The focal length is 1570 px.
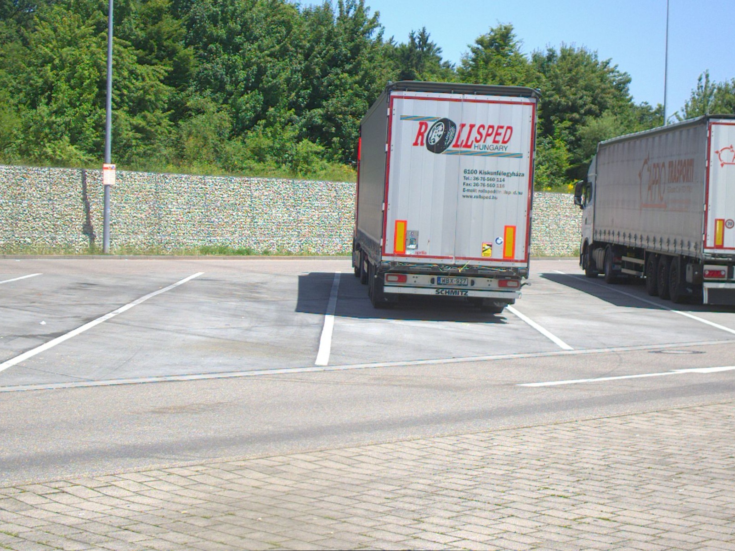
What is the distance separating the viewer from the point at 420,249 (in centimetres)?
2663

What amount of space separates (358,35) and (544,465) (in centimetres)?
5205

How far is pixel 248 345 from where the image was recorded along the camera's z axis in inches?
828

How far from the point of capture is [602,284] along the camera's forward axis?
41066 mm

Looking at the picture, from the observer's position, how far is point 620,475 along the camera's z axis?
9378 millimetres

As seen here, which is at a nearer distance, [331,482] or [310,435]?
[331,482]

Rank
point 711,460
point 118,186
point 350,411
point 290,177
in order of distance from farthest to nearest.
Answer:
1. point 290,177
2. point 118,186
3. point 350,411
4. point 711,460

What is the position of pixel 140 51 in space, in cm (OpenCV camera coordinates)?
(-758, -744, 5249)

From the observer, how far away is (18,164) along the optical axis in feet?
152

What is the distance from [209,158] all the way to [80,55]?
5629mm

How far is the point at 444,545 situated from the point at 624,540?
896mm

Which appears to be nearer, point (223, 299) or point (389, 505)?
point (389, 505)

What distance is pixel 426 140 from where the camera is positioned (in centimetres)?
2654

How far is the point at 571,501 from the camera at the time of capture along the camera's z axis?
8.48 metres

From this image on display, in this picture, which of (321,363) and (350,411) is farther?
(321,363)

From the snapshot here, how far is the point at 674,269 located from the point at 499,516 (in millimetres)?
29339

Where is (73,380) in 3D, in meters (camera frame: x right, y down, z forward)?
(-3.09, 1.09, 16.52)

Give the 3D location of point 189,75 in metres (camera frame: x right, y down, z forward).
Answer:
(-6.29, -7.06, 55.68)

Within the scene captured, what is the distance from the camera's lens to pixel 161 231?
49933 millimetres

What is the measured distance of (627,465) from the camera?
9.88m

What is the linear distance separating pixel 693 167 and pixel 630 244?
336 inches

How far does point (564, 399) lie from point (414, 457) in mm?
5218

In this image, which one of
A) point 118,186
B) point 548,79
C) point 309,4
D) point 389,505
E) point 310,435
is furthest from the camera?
point 548,79
